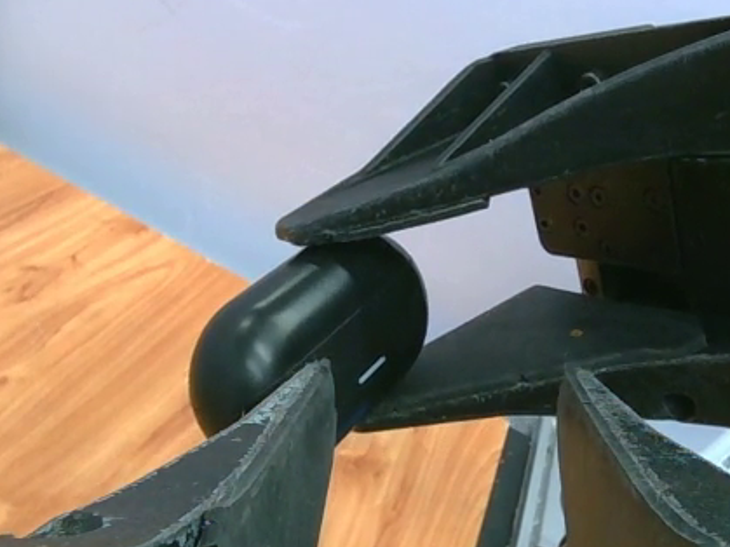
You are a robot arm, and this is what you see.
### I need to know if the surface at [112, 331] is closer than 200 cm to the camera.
yes

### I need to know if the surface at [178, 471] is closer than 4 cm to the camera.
no

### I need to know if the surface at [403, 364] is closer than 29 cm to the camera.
yes

